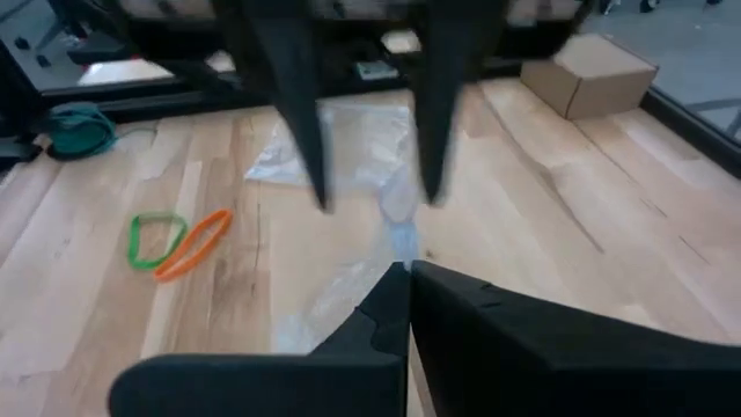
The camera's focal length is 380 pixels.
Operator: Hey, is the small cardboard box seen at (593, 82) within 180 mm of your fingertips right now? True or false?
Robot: false
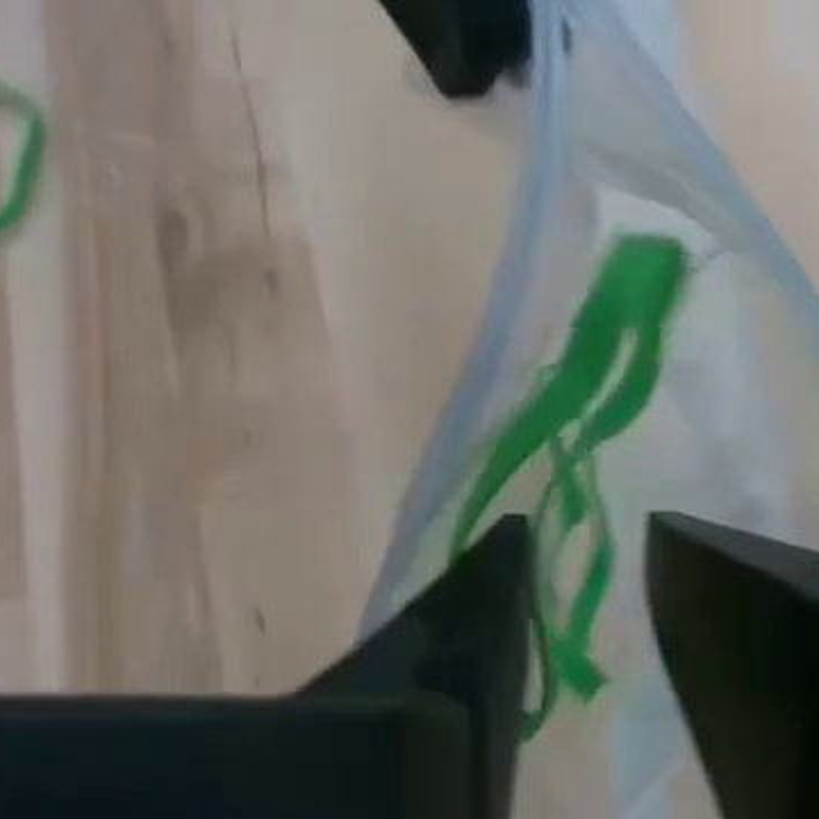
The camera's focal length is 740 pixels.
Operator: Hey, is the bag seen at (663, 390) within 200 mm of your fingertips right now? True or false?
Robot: true
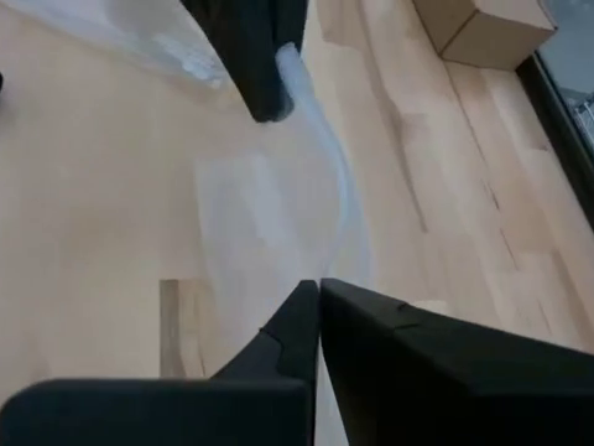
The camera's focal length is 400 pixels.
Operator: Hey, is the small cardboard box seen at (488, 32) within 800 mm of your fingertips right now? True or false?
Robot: true
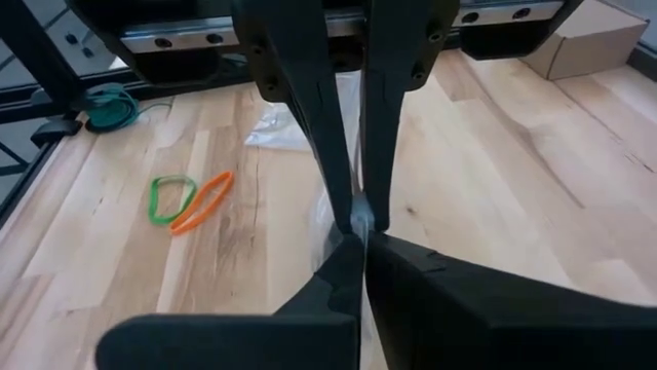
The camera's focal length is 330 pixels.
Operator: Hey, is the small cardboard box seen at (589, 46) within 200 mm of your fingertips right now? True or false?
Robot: false
